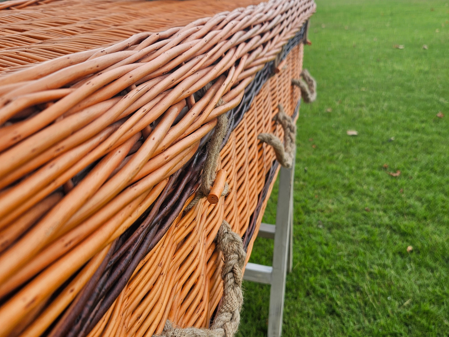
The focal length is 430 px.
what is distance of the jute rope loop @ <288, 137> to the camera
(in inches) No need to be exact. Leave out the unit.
39
